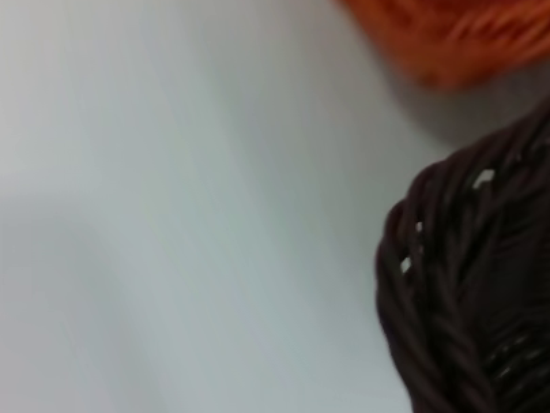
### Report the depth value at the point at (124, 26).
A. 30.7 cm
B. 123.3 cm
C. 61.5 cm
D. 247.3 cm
A

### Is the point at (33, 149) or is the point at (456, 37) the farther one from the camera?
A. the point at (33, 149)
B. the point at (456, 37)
A

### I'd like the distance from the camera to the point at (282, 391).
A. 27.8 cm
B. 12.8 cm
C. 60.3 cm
A

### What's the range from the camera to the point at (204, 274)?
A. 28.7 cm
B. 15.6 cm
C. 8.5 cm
A

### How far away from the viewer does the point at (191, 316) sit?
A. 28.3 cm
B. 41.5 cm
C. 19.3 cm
A

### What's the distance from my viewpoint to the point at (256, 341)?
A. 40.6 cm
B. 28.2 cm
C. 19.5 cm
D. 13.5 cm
B

